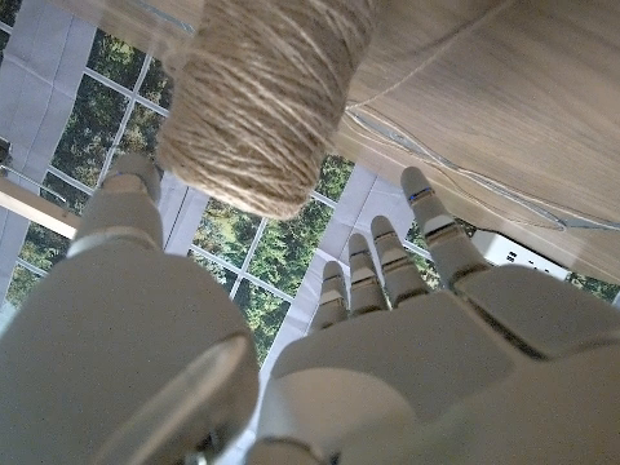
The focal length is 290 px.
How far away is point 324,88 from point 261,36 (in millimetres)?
25

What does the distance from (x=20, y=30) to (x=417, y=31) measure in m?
0.819

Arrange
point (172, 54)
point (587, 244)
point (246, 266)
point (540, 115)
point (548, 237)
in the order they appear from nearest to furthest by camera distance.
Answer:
point (540, 115)
point (587, 244)
point (548, 237)
point (172, 54)
point (246, 266)

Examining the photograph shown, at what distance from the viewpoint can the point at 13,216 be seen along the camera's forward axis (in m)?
0.620

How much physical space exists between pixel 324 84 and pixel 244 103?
0.091ft

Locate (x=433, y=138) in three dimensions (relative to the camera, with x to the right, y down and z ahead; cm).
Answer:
(11.1, -7.7, 25.8)

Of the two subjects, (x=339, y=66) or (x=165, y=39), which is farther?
(x=165, y=39)

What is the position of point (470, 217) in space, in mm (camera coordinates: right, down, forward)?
(282, -23, 500)

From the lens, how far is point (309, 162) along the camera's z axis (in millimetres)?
118

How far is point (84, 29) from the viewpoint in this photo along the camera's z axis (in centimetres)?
58.3

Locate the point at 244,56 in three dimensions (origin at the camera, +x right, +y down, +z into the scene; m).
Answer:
(-0.021, -0.052, 0.093)

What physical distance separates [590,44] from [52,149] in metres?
0.813

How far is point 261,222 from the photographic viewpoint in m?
0.581

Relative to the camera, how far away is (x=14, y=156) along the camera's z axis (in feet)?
2.013

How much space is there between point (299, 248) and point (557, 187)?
0.423m

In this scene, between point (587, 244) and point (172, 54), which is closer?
point (587, 244)

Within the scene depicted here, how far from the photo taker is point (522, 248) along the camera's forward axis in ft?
1.593

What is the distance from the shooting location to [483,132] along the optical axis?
201 mm

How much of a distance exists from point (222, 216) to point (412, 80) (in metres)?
0.468

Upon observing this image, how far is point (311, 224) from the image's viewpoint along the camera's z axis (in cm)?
57.9

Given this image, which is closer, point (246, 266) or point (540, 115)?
point (540, 115)

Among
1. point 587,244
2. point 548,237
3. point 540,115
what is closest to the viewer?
point 540,115

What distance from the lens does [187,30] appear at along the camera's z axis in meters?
0.311
